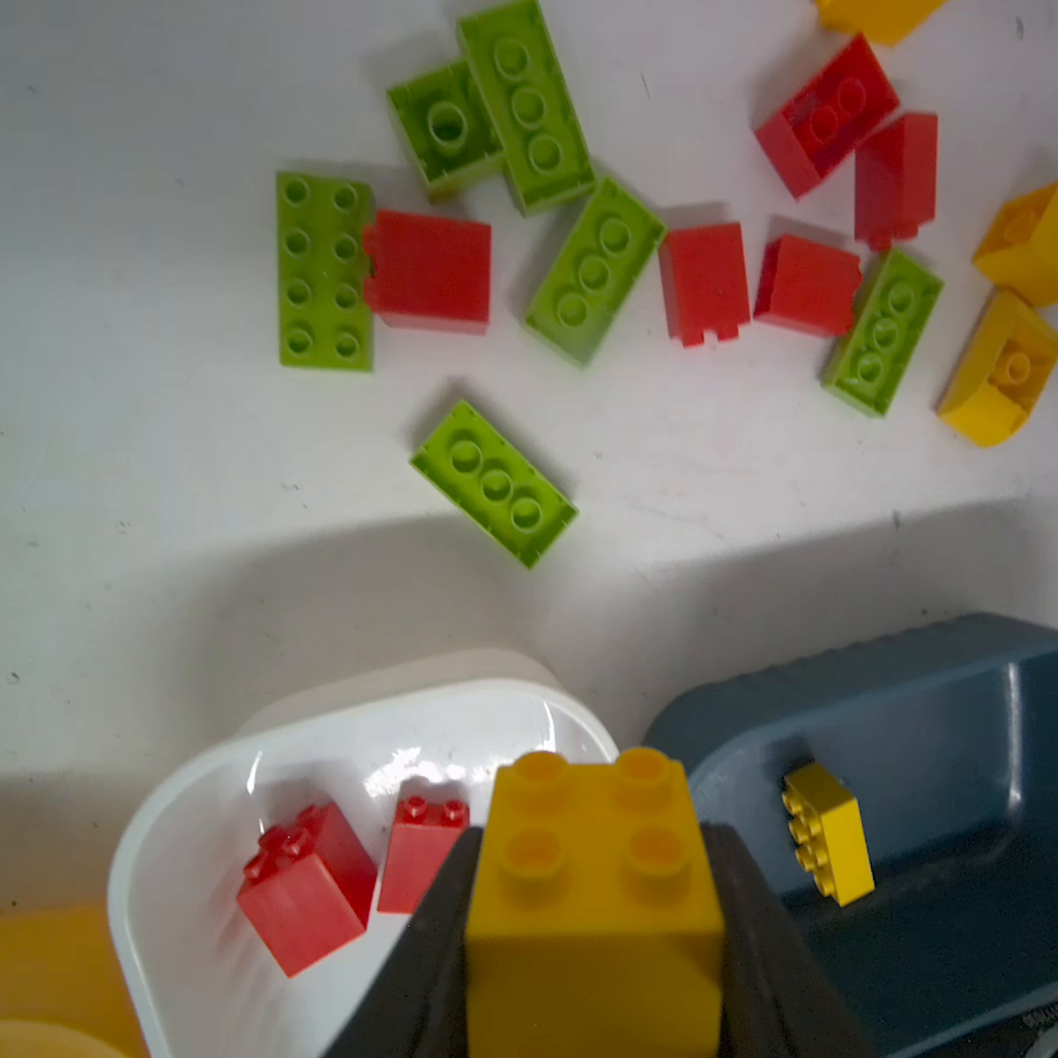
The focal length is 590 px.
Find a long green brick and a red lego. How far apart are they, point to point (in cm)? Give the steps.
Long green brick: pixel (473, 465), depth ≈ 24.0 cm
Red lego: pixel (308, 887), depth ≈ 22.1 cm
Offset across the image ≈ 15.9 cm
Depth offset = 24.0 − 22.1 = 1.9 cm
Total distance = √(offset across the image² + depth offset²) = √(15.9² + 1.9²) = 16.0 cm
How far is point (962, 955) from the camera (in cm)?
29.3
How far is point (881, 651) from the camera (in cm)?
27.1
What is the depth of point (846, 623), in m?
0.299
